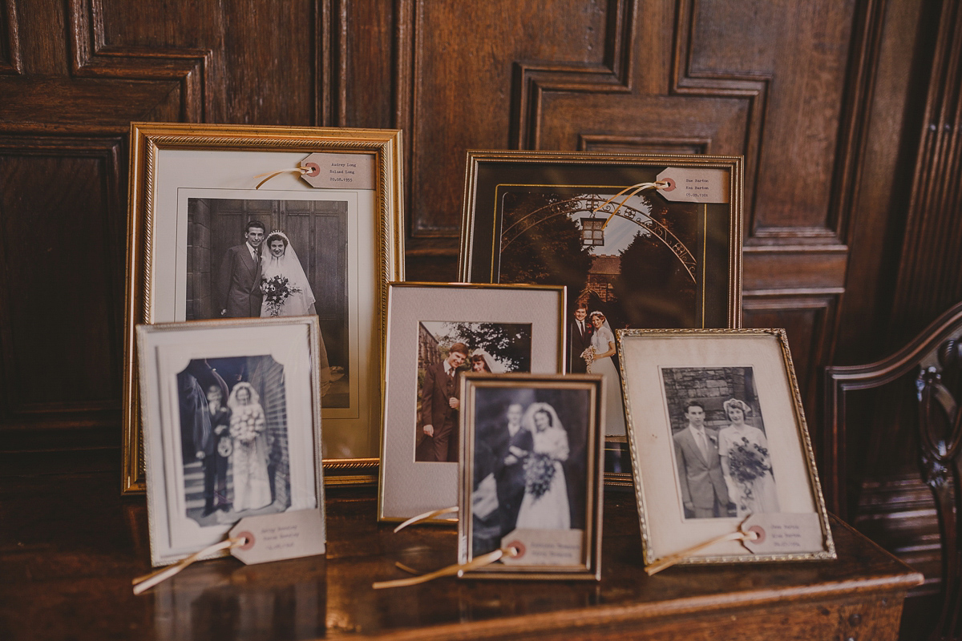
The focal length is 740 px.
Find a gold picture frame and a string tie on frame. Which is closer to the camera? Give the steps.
Gold picture frame: pixel (284, 197), depth ≈ 75.5 cm
String tie on frame: pixel (446, 571), depth ≈ 61.3 cm
Comparison: 61.3 < 75.5
Closer: string tie on frame
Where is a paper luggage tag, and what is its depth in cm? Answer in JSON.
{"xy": [280, 536], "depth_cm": 65.0}
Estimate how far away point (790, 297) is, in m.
1.06
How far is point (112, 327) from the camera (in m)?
0.88
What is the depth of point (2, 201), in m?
0.83
